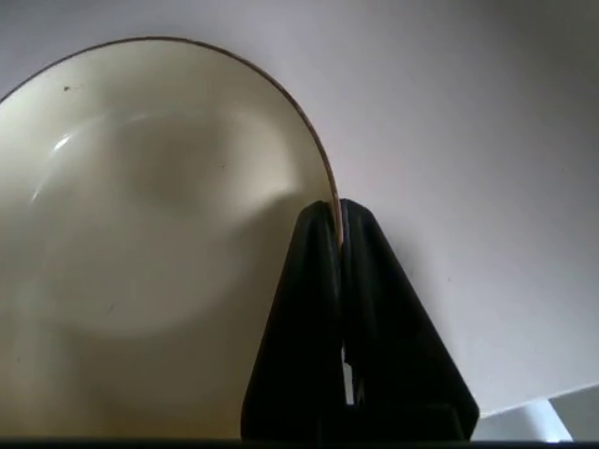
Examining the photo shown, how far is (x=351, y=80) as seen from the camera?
172 mm

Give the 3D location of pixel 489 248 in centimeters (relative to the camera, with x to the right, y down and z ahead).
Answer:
(6.8, 0.9, 14.5)

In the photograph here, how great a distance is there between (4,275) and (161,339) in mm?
73

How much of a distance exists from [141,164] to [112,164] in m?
0.014

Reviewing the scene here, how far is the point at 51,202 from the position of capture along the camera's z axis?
0.186 meters

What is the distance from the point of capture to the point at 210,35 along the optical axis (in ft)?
0.637

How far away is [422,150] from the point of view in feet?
0.521

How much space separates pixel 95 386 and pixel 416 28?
0.199 m

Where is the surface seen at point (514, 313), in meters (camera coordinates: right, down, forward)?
(0.074, 0.031, 0.139)

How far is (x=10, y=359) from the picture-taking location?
166 millimetres

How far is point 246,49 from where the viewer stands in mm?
189

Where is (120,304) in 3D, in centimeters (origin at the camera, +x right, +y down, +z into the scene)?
(-7.6, 3.5, 17.7)

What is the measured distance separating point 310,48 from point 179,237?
101mm

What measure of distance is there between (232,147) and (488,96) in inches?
4.11

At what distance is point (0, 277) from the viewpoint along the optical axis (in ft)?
0.571

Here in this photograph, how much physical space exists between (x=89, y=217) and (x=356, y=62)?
0.447 feet

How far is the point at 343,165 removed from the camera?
0.540ft

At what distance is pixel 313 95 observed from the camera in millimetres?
175
